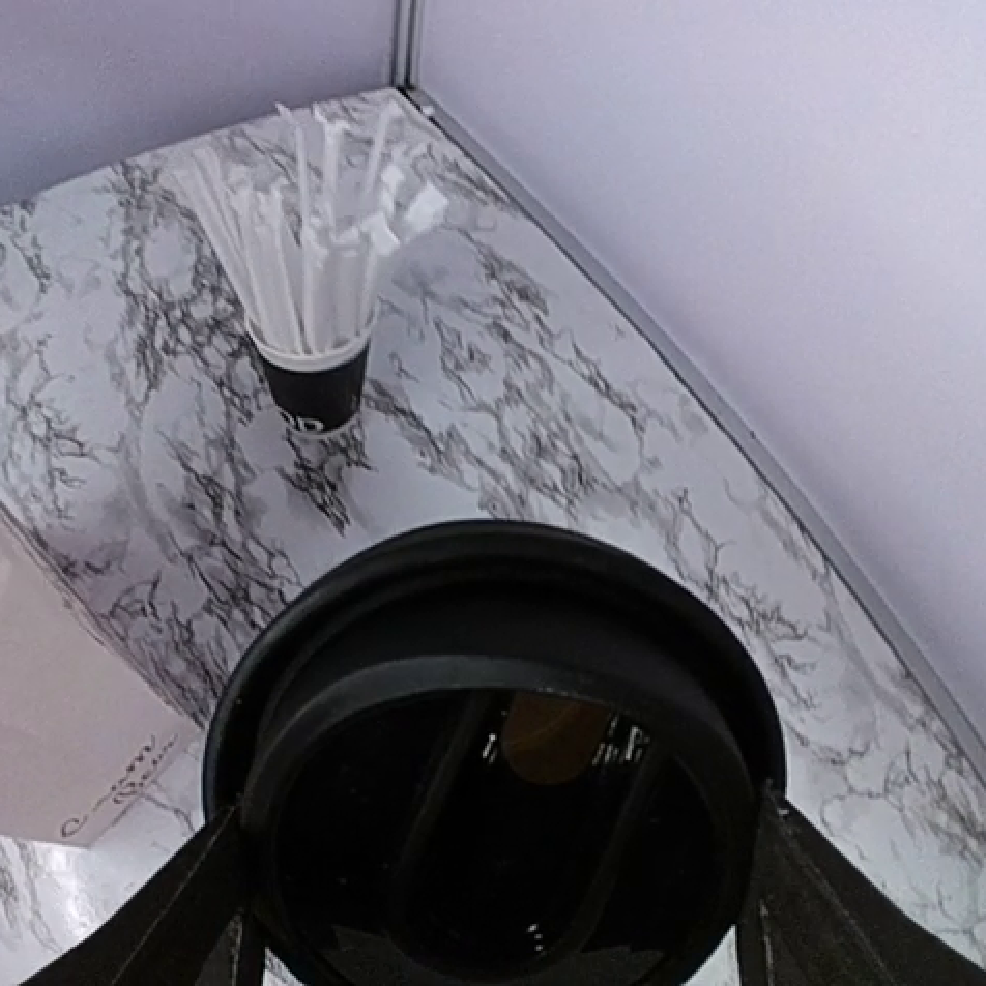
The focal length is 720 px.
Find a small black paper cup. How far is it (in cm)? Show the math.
Location: (313, 386)
Edge pixels: (270, 388), (363, 383)
Span in the image = √((363 - 270)² + (388 - 383)²) = 93 px
Real span ≈ 6.5 cm
Depth = focal length · real span / span in the image = 720 · 6.5 / 93 = 50.3 cm
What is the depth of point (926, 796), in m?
0.440
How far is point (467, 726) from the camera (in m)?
0.086
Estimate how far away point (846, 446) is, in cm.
52.0
